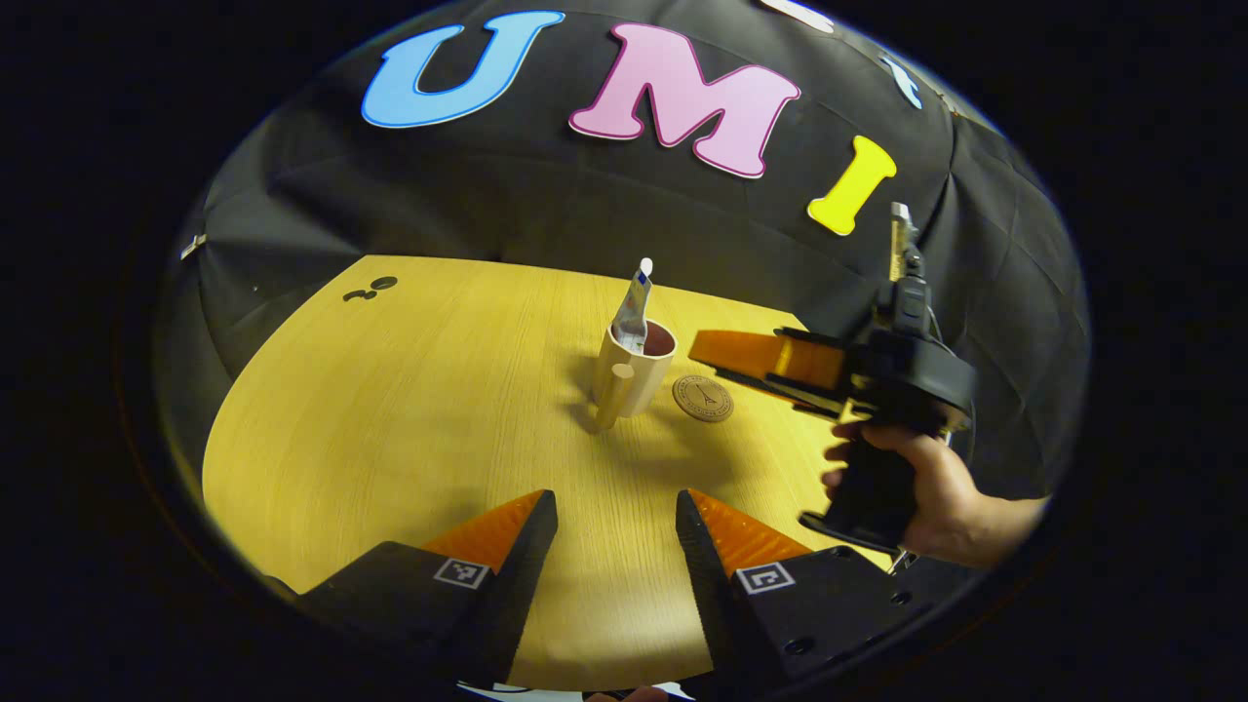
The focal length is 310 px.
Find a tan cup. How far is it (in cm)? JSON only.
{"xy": [651, 362], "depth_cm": 30.1}
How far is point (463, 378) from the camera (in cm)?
33.3
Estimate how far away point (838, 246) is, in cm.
56.9
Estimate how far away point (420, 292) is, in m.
0.436
